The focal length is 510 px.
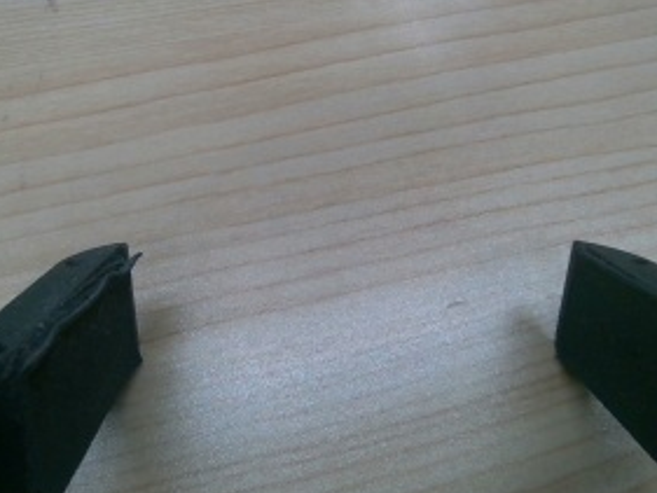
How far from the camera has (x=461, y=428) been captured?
9.9cm

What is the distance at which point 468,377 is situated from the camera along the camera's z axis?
0.339 feet

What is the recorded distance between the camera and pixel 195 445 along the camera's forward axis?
0.095 m

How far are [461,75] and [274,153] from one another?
0.184 ft

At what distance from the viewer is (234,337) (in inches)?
4.11

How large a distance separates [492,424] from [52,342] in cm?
7.9

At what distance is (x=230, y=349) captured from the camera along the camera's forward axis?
10.3cm

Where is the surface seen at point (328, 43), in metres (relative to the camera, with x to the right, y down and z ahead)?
(0.000, -0.057, 0.142)

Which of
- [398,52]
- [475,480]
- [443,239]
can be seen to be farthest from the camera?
[398,52]

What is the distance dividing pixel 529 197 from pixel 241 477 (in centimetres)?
8.8

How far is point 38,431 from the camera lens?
0.197 ft

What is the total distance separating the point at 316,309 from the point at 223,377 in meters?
0.024

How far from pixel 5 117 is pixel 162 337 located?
7.6 cm

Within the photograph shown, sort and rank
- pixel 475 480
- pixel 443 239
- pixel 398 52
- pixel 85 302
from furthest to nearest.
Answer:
1. pixel 398 52
2. pixel 443 239
3. pixel 475 480
4. pixel 85 302

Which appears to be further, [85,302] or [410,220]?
[410,220]

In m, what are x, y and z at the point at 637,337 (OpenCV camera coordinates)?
(0.041, 0.012, 0.071)

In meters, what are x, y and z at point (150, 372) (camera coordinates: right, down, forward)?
(-0.036, 0.025, 0.100)

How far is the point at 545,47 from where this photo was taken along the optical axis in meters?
0.145

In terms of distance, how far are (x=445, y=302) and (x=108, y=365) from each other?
6.8cm

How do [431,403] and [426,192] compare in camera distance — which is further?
[426,192]

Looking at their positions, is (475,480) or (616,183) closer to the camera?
(475,480)

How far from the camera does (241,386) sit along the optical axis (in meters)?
0.100

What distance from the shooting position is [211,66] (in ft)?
0.449
